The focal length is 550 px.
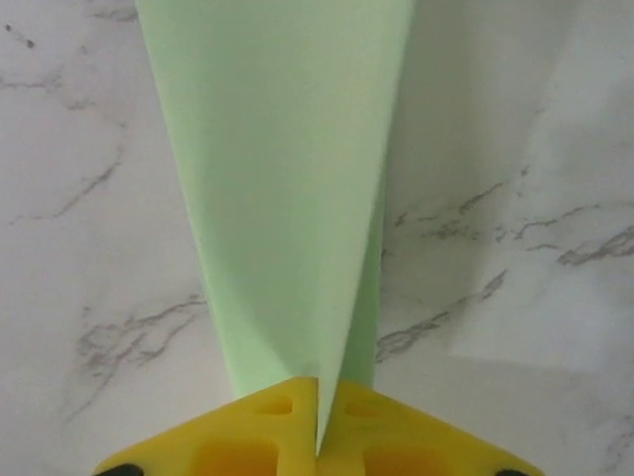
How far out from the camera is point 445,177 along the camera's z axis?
0.370 feet

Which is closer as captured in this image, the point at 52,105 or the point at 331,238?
the point at 331,238

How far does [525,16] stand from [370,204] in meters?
0.056

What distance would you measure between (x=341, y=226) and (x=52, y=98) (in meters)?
0.082

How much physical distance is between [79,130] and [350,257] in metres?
0.074

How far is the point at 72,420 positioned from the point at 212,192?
0.054 meters

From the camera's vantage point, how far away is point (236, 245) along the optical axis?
11.6 cm

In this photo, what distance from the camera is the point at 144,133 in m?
0.129

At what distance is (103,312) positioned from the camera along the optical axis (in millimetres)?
116

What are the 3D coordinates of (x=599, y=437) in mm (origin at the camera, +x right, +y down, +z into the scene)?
(48, 34, 93)

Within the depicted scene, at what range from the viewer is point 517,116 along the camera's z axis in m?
0.114

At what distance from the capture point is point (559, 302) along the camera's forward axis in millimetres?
101

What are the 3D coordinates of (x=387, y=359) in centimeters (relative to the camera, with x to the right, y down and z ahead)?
(1.3, 2.3, 10.3)

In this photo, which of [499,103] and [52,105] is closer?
[499,103]

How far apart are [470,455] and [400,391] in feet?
0.114

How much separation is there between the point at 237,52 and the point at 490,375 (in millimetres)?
91

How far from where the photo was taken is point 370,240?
0.111 meters

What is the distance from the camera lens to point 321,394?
8.3cm

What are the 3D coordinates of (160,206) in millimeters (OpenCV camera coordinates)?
(-35, -7, 122)

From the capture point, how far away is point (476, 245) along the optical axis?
0.351 ft
